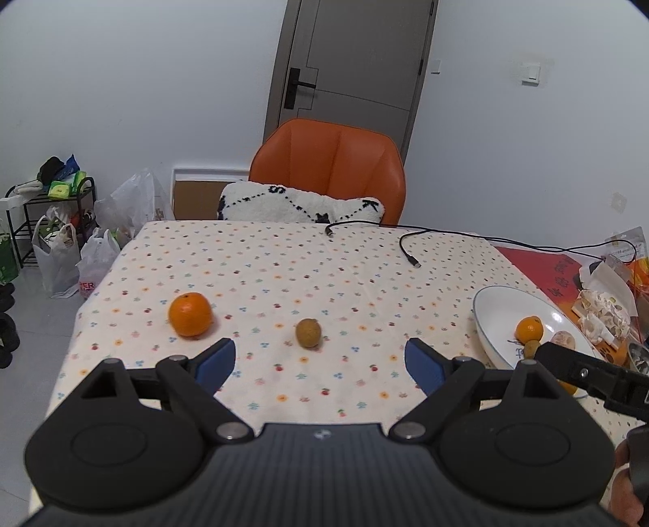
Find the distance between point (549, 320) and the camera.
Roughly 34.6 centimeters.
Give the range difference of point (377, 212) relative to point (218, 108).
Close to -51.5 centimeters.
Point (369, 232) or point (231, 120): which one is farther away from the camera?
I think point (231, 120).
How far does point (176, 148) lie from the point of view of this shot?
About 140.1 centimeters from the camera.
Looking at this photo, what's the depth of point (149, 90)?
Maybe 117.7 centimeters.
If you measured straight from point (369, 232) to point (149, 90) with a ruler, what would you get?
About 146.3 centimeters.
